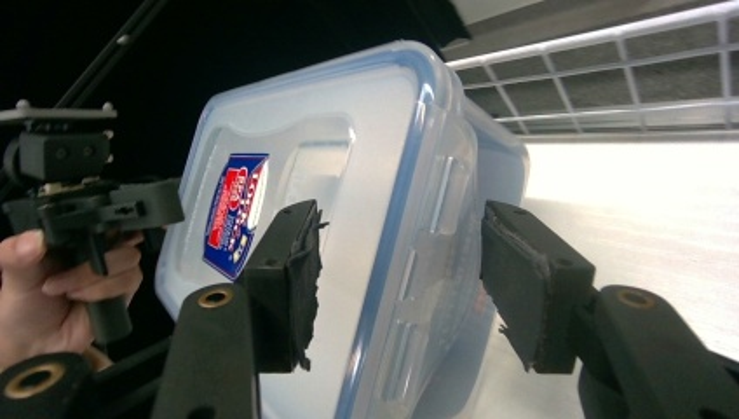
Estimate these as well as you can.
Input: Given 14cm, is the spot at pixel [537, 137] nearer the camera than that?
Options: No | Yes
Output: No
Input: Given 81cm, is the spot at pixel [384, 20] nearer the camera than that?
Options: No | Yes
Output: No
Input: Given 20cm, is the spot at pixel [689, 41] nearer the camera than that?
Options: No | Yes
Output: Yes
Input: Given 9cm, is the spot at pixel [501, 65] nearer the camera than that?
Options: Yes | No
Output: No
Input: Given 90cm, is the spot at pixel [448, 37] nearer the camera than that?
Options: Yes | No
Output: No
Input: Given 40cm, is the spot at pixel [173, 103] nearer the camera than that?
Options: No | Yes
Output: No
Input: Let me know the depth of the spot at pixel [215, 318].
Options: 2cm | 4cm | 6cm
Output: 6cm
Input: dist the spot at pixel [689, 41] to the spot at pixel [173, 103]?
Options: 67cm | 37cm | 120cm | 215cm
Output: 120cm
